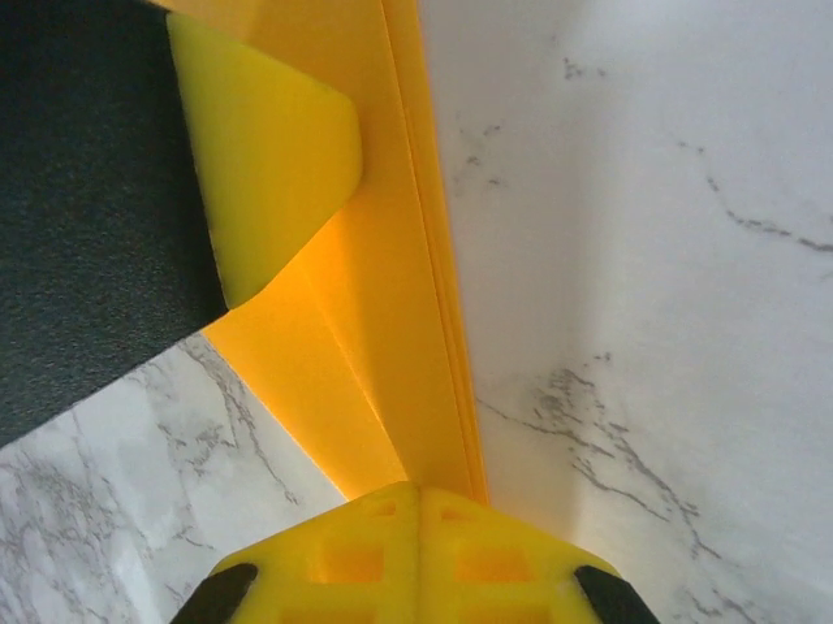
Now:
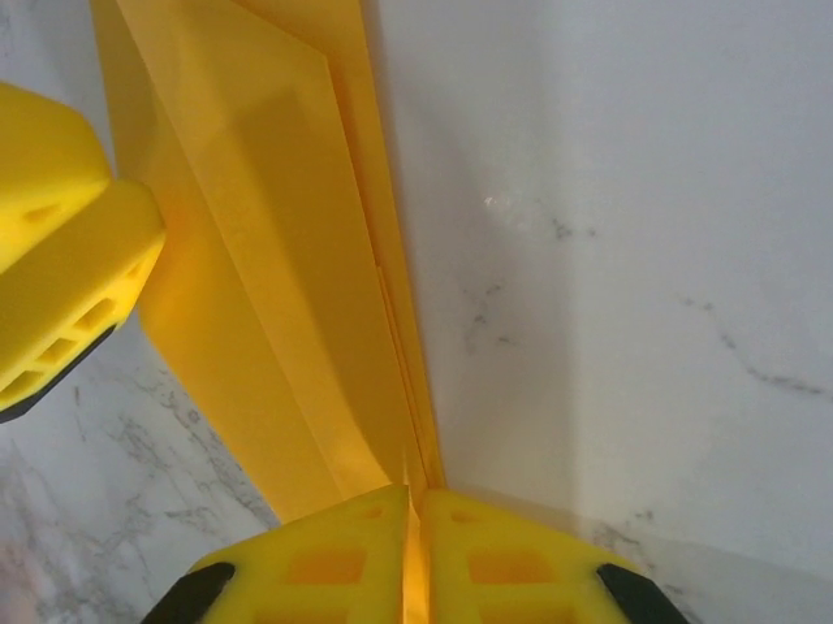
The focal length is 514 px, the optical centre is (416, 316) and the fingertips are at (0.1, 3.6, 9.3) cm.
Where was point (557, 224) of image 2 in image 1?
[568, 62]
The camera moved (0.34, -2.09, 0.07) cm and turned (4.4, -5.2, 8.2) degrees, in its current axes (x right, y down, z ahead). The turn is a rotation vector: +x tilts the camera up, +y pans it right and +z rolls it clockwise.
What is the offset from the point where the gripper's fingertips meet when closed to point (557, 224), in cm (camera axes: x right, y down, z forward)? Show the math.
In image 1: (568, 62)
Lens distortion: small
Corrected for the turn = (568, 62) rotated by (-4.4, 5.2, -8.2) degrees = (578, 81)
Shift in y = 81 - 224 = -143 px
Pixels from centre = 81 - 316 = -235 px
Depth = (focal length * move down - pixels from centre * move ahead) / shift = (514 * (-2.09) - (-235) * 0.07) / (-143) = (-1074.26 - (-16.45)) / (-143) = -1057.81 / (-143) = 7.4 cm
Right of the camera = (x - centre x) * depth / focal length = (557 - 416) * 7.4 / 514 = 2.0 cm
Down from the camera = (y - centre y) * depth / focal length = (224 - 316) * 7.4 / 514 = -1.3 cm
Offset = (right, down, depth) - fingertips = (2.0, -1.3, 7.4) - (0.1, 3.6, 9.3) = (1.9, -4.9, -1.9) cm
Between the fingers? no
